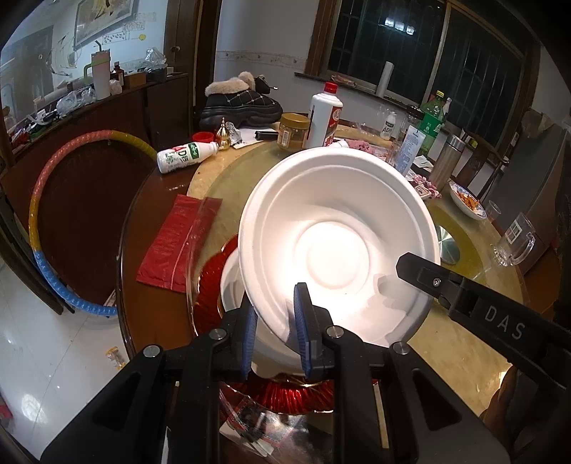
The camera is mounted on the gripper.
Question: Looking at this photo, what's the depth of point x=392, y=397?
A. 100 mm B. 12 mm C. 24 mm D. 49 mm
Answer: D.

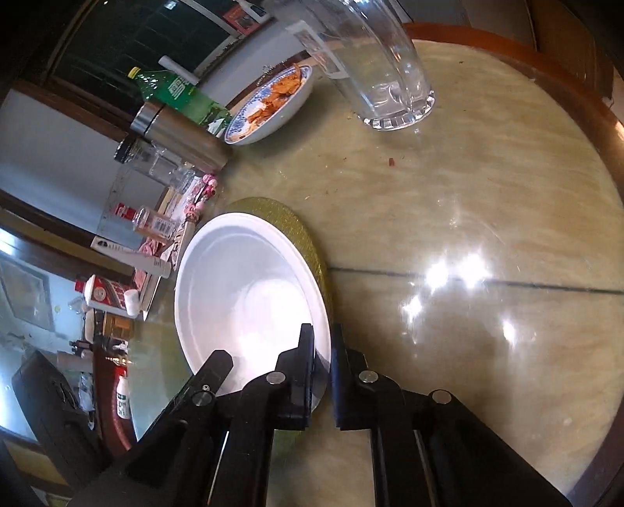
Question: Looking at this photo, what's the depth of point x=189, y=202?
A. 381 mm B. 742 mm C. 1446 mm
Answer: A.

